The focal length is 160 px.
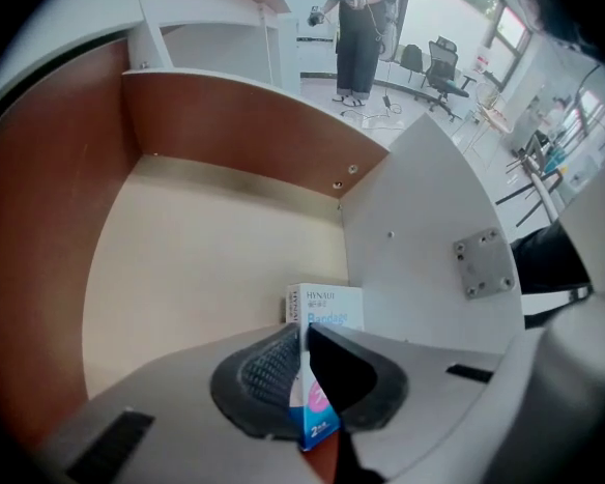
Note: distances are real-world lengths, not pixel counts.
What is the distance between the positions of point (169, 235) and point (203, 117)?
0.357ft

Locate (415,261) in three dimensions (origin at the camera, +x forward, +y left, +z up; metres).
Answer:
(0.114, -0.095, -0.016)

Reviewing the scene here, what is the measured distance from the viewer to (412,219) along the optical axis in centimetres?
11.9

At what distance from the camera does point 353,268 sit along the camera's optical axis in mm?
180

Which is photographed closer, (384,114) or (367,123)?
(367,123)

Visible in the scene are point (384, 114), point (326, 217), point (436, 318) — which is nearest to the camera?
point (436, 318)

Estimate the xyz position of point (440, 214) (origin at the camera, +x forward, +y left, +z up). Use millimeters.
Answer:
(97, -108, 22)

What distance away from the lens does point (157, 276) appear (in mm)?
101

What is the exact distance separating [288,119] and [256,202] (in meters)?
0.087

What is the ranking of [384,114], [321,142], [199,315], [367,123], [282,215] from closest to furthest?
[199,315] < [321,142] < [282,215] < [367,123] < [384,114]

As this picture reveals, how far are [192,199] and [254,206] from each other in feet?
0.208

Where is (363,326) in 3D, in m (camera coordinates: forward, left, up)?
(0.149, -0.065, -0.091)

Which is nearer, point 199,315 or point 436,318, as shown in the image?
point 436,318

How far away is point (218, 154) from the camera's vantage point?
5.44 inches

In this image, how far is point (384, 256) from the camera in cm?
14.3

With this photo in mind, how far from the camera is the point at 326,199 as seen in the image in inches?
8.14

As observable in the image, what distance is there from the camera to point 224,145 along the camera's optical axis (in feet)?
0.426

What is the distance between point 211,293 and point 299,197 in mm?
142

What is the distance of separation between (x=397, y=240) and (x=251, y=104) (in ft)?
0.570

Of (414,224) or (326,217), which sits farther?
(326,217)

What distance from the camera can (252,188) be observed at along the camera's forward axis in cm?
16.2

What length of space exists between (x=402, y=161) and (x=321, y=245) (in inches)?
4.95

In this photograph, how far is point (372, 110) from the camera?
3.823 ft
